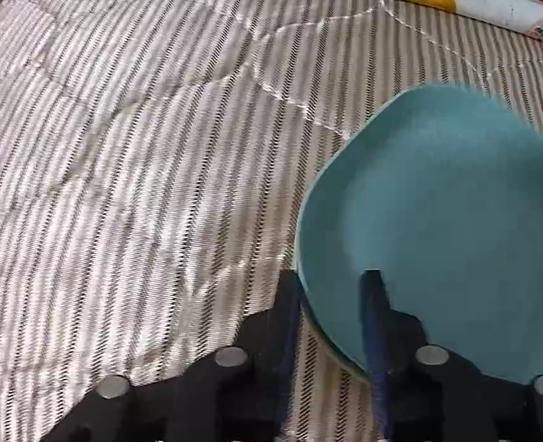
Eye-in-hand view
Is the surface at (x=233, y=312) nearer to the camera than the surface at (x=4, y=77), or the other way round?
the surface at (x=233, y=312)
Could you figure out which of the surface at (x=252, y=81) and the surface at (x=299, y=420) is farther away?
the surface at (x=252, y=81)
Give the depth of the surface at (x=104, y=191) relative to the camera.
185 mm
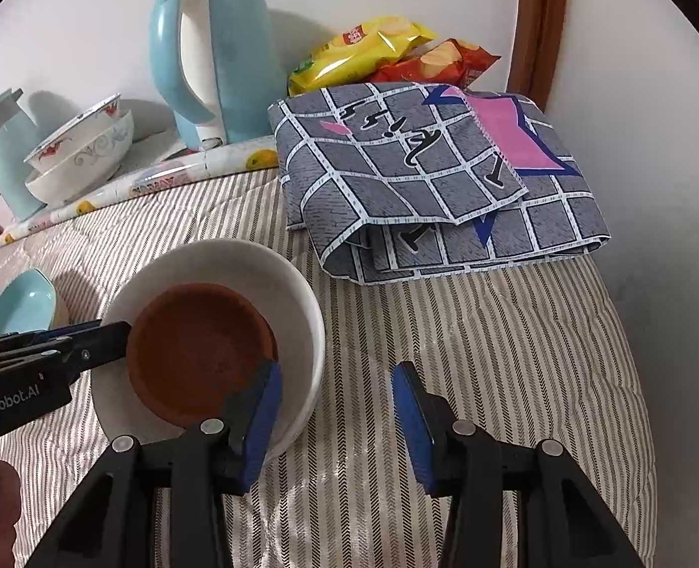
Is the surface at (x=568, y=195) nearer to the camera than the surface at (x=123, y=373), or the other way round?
the surface at (x=123, y=373)
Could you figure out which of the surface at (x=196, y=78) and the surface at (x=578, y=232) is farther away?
the surface at (x=196, y=78)
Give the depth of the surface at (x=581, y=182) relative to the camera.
198 mm
